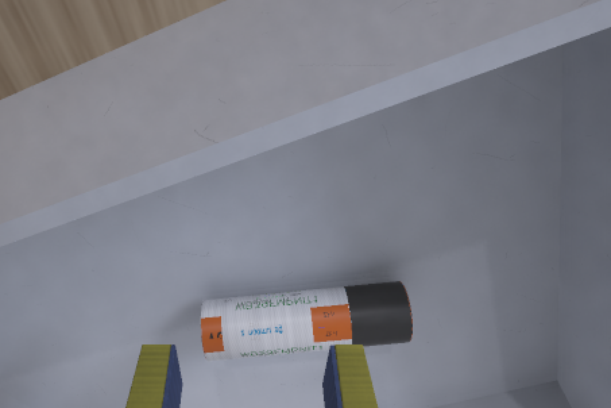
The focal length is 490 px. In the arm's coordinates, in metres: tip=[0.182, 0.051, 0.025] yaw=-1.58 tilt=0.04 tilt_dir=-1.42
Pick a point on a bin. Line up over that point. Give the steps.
Bin: pixel (292, 218)
Where the gripper would land: (248, 232)
Error right in the picture ~ 0.014 m
Error up in the picture ~ 0.006 m
Picture right, in the arm's axes = (cos(yaw), sin(yaw)) = (cos(-1.58), sin(-1.58)) = (-0.009, -1.000)
Picture up, in the arm's axes = (-sin(yaw), cos(yaw)) = (1.000, -0.009)
Move = error right * picture right + error up * picture up = 0.014 * (-0.009, -1.000) + 0.006 * (1.000, -0.009) = (0.006, -0.014) m
New position = tip + move = (0.182, 0.051) + (0.006, -0.014) = (0.188, 0.037) m
Length of the move = sqrt(0.006**2 + (-0.014)**2) = 0.015 m
Lined up before moving (within 0.02 m)? 0.015 < 0.02, so yes
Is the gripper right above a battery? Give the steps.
Battery: pixel (305, 320)
Where the gripper would land: (248, 232)
Error right in the picture ~ 0.018 m
Error up in the picture ~ -0.025 m
Picture right, in the arm's axes = (cos(yaw), sin(yaw)) = (cos(-1.58), sin(-1.58)) = (-0.009, -1.000)
Picture up, in the arm's axes = (-sin(yaw), cos(yaw)) = (1.000, -0.009)
Move = error right * picture right + error up * picture up = 0.018 * (-0.009, -1.000) + (-0.025) * (1.000, -0.009) = (-0.025, -0.018) m
New position = tip + move = (0.182, 0.051) + (-0.025, -0.018) = (0.157, 0.033) m
Length of the move = sqrt((-0.025)**2 + (-0.018)**2) = 0.031 m
Lined up (within 0.02 m)? 0.031 >= 0.02, so no
